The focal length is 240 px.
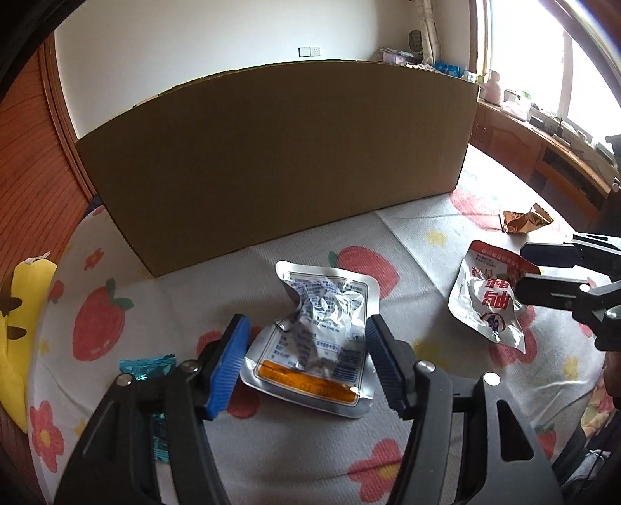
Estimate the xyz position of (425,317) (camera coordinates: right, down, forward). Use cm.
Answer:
(7.1, 3.6, 12.9)

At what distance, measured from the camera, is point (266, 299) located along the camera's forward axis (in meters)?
0.146

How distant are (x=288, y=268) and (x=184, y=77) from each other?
1876 mm

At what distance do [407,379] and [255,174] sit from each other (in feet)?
0.428

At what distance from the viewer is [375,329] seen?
0.102 metres

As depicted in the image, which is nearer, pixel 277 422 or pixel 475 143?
pixel 277 422

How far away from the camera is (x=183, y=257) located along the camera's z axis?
0.160 meters

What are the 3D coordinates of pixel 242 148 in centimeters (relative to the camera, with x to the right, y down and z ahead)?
(-3.7, -6.1, 11.9)

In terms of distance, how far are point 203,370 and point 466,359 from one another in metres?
0.135

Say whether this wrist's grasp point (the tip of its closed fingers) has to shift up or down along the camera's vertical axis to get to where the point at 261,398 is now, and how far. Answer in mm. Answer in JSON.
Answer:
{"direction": "down", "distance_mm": 37}

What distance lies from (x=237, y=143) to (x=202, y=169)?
2.5cm

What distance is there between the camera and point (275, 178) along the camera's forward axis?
142mm

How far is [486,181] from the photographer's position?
0.776 feet

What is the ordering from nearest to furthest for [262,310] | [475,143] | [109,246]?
[262,310] → [109,246] → [475,143]

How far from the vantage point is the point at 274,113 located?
11.0cm

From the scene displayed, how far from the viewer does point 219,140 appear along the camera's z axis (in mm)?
111

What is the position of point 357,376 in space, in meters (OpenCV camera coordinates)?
(0.024, 0.058, 0.106)

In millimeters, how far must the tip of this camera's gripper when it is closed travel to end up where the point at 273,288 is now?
34

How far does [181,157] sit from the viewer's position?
10.9 cm

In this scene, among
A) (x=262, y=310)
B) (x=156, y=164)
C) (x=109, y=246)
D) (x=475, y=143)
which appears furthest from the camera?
(x=475, y=143)

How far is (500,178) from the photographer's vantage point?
0.246m

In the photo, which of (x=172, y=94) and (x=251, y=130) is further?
(x=251, y=130)

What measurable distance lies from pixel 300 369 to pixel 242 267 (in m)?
0.087

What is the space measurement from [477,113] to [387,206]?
140.3cm

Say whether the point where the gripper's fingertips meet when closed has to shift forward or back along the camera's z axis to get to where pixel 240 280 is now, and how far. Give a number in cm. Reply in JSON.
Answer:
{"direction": "forward", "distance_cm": 2.7}

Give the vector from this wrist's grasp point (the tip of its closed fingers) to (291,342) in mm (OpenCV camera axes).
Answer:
(-8, 7, -17)

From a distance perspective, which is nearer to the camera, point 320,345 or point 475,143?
point 320,345
